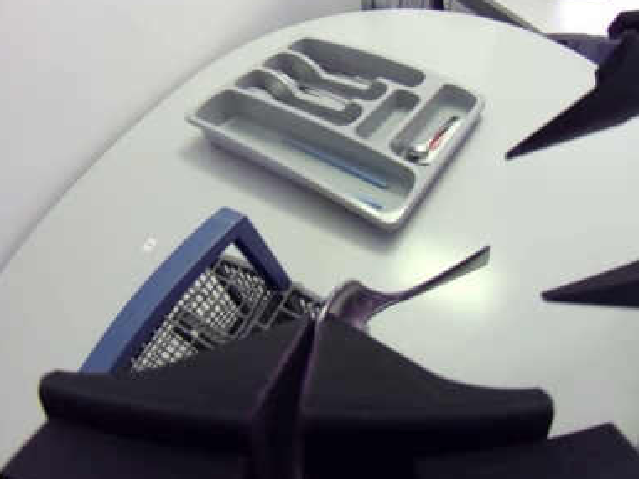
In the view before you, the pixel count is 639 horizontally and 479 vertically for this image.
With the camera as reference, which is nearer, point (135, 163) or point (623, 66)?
point (623, 66)

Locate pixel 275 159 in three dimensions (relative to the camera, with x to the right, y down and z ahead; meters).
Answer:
(-0.052, -0.095, 0.444)

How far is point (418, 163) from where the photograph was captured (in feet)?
1.546

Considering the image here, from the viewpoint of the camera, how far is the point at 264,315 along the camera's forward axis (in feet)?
0.831

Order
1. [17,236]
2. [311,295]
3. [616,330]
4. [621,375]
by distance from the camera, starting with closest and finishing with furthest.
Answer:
[311,295] < [621,375] < [616,330] < [17,236]

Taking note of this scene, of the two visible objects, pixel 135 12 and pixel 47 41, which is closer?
pixel 47 41

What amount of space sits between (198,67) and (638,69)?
2.659 feet

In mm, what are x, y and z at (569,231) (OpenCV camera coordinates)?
(297, -6, 384)

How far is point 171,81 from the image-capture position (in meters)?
0.694

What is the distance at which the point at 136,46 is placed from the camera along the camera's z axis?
583mm

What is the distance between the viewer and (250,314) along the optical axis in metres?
0.255

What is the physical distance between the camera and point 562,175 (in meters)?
0.433

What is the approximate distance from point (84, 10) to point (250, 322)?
1.927 ft

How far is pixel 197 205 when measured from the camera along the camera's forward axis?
1.611ft

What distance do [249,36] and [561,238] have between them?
0.800m

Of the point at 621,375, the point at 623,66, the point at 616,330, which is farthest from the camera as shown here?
the point at 616,330

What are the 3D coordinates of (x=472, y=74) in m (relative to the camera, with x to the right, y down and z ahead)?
(0.269, -0.290, 0.587)

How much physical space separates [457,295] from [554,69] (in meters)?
0.542

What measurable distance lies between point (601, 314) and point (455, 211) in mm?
210

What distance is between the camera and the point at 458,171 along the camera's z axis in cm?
46.1

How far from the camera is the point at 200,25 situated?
68.6cm

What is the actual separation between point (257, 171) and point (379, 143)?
0.564 feet

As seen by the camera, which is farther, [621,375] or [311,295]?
[621,375]
